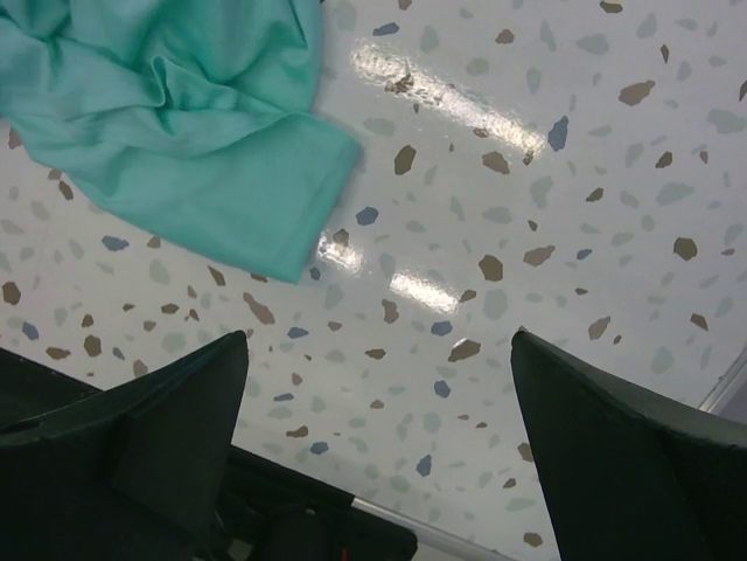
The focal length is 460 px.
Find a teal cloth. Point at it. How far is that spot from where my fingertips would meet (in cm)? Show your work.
Where the fingertips would meet: at (378, 343), depth: about 14.9 cm
Teal cloth: at (169, 105), depth: about 28.4 cm
Ahead = object depth - fingertip depth = 28.4 - 14.9 = 13.5 cm
Right of the fingertips: about -13.1 cm
Down from the fingertips: about -13.1 cm
Straight-line distance = sqrt(ahead^2 + right^2 + down^2) = sqrt(13.5^2 + (-13.1)^2 + (-13.1)^2) = 22.9 cm
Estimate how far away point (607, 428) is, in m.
0.087
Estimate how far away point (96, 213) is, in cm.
32.8
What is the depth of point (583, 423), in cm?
9.7
